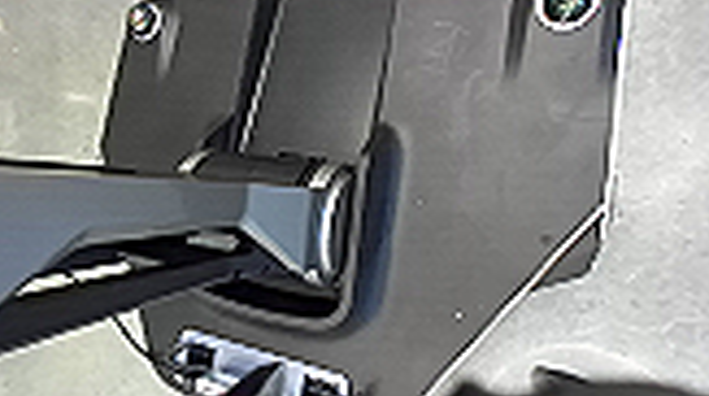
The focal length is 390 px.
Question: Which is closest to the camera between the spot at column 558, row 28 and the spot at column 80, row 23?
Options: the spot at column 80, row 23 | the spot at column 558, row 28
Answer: the spot at column 558, row 28

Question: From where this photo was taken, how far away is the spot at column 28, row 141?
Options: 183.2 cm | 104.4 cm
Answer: 104.4 cm

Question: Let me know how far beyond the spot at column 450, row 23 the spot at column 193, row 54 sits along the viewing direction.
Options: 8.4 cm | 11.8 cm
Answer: 11.8 cm

